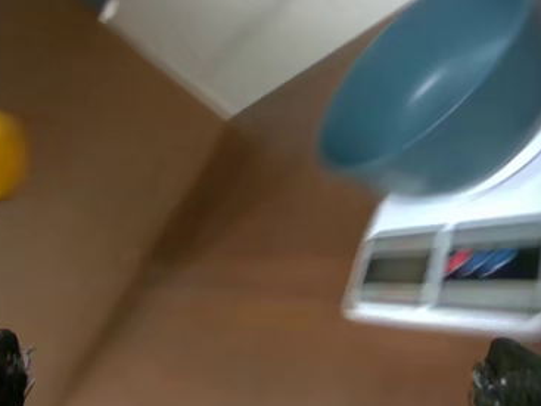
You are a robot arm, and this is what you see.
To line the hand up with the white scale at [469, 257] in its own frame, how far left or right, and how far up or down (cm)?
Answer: right by 12.6 centimetres; down by 8.7 centimetres
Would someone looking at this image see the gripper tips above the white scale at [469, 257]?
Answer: no
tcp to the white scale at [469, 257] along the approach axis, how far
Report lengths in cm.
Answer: 16.9 centimetres
